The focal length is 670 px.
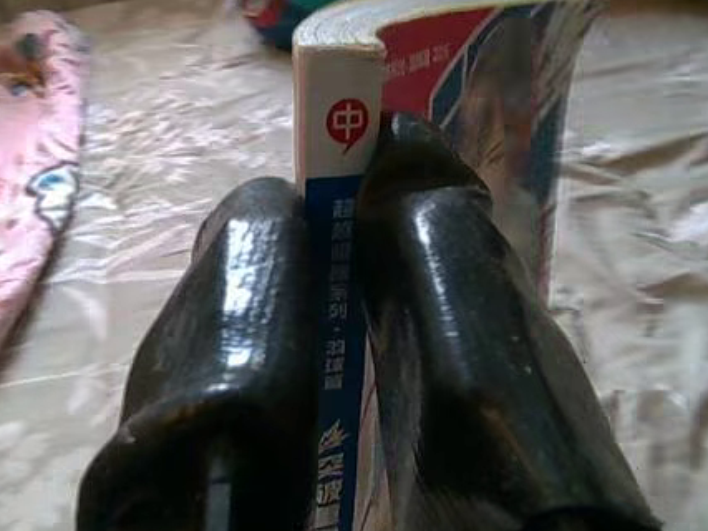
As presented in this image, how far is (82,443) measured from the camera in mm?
546

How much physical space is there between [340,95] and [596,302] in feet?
1.895

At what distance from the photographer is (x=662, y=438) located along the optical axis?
0.499 m

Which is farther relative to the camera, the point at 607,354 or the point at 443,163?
the point at 607,354

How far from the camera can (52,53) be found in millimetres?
1030

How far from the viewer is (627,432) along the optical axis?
0.507 m

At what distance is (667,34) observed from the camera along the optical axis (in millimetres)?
953

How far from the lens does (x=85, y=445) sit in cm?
54.5

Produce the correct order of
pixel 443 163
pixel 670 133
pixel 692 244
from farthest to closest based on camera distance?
pixel 670 133 → pixel 692 244 → pixel 443 163

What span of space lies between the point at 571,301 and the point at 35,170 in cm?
66.1

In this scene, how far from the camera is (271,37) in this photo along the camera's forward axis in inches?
42.19

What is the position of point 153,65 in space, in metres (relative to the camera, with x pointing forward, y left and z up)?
(1.102, 0.340, 0.336)

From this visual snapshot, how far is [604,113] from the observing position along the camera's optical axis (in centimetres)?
83.7

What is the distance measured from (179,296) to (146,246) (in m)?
0.711

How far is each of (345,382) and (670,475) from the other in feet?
1.505

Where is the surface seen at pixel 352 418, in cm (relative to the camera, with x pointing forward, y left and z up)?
(10.4, 0.1, -2.4)
